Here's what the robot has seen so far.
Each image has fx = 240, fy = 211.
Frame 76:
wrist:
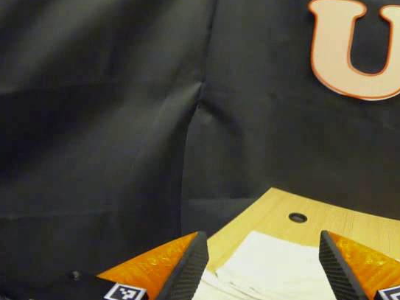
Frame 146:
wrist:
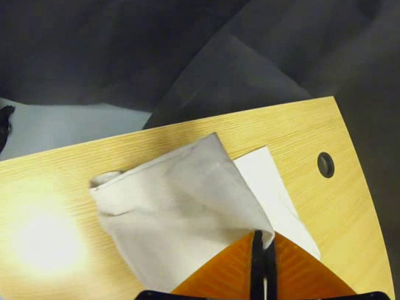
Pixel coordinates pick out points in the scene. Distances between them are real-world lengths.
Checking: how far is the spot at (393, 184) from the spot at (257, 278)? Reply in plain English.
The distance of the spot at (393, 184) from the spot at (257, 278) is about 52.2 centimeters.
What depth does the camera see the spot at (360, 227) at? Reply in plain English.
The scene depth at the spot at (360, 227) is 43.5 centimeters.
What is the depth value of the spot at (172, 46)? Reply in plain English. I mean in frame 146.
From the lens, the spot at (172, 46) is about 51.8 centimeters away.
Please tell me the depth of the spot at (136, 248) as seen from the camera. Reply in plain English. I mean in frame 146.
The estimated depth of the spot at (136, 248) from the camera is 23.9 centimeters.
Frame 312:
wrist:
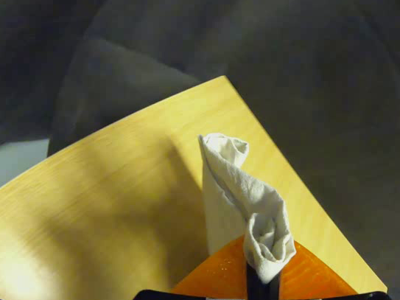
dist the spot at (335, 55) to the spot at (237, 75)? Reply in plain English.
A straight line from the spot at (335, 55) to the spot at (237, 75) would be 19.9 centimeters long.
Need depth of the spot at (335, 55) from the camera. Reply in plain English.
The spot at (335, 55) is at a depth of 33.2 centimeters.
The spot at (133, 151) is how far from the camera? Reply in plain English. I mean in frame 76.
The distance between the lens and the spot at (133, 151) is 62.6 centimeters.
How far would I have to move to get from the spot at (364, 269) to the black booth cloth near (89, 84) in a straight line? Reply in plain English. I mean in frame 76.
The straight-line distance between the spot at (364, 269) and the black booth cloth near (89, 84) is 58.2 centimeters.
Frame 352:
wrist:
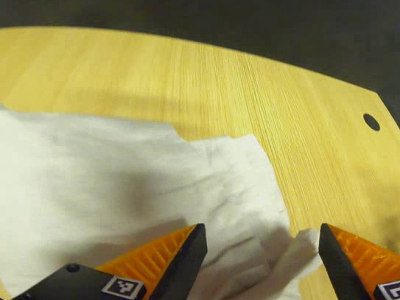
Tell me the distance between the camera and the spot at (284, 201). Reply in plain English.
The spot at (284, 201) has a depth from the camera of 22.4 centimeters.
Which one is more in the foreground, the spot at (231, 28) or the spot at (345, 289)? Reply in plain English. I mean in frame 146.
For the spot at (231, 28) versus the spot at (345, 289), closer to the camera is the spot at (345, 289).
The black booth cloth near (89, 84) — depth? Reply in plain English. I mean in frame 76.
Looking through the camera, the black booth cloth near (89, 84) is about 48.9 centimeters away.
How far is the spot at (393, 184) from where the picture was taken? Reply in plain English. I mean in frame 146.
The distance between the lens and the spot at (393, 184) is 40.2 centimeters.
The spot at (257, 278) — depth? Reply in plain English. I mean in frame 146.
The range from the camera to the spot at (257, 278) is 8.8 centimeters.
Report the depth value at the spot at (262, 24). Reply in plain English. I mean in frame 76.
The spot at (262, 24) appears at a camera distance of 56.5 centimeters.
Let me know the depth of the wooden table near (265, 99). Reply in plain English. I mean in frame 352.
The wooden table near (265, 99) sits 30.5 centimeters from the camera.
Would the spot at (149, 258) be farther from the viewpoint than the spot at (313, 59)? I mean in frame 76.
no
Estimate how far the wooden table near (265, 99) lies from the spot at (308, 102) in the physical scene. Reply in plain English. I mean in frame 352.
The distance separating the spot at (308, 102) and the wooden table near (265, 99) is roughly 8.3 centimeters.
